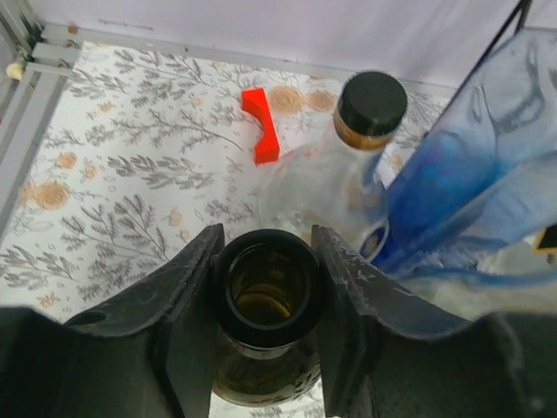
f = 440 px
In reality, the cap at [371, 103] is 3 cm wide.
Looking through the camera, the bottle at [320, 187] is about 25 cm away.
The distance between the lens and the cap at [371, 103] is 18 cm.
